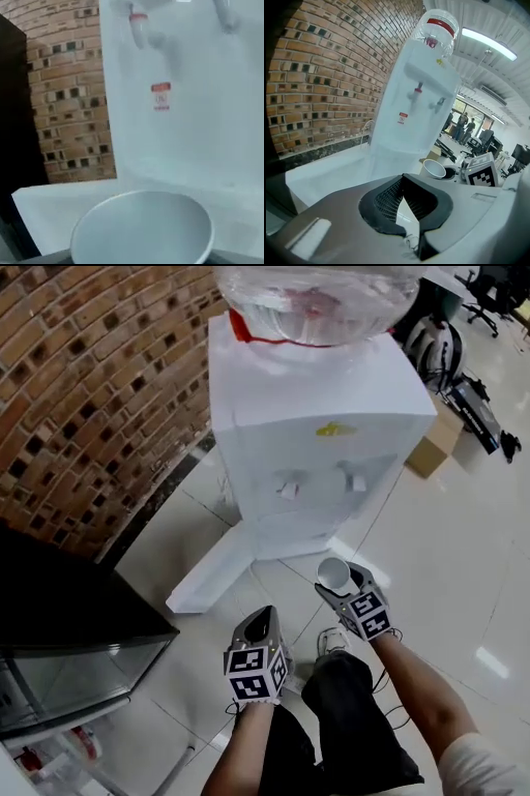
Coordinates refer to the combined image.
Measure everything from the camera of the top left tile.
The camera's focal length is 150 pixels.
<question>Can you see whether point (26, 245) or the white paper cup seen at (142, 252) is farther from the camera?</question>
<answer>point (26, 245)</answer>
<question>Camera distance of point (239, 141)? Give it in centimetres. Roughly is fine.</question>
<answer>approximately 15 cm</answer>
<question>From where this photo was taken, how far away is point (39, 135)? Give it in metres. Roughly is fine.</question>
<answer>approximately 0.75 m</answer>
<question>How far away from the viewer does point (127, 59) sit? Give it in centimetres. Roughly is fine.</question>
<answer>approximately 24 cm</answer>
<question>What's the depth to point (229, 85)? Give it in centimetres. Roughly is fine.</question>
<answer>approximately 16 cm</answer>
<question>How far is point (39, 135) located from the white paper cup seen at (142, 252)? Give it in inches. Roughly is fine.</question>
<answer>approximately 33 in</answer>
